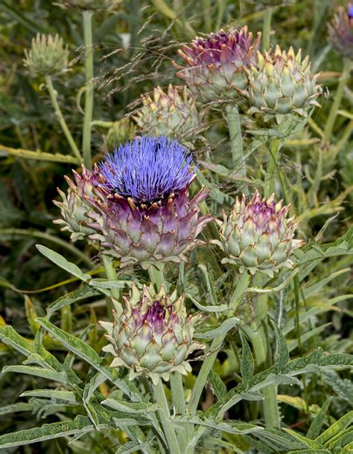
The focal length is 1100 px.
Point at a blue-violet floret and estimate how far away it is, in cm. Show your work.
Position in the image: (147, 169)
Opposite edges: (101, 173), (191, 163)
Span in the image = √((191 - 101)² + (173 - 163)²) = 91 px
Physical span ≈ 5.0 cm
Depth = focal length · physical span / span in the image = 1100 · 5.0 / 91 = 60.4 cm
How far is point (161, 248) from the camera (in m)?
0.58
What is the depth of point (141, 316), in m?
0.56
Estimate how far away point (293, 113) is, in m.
0.67
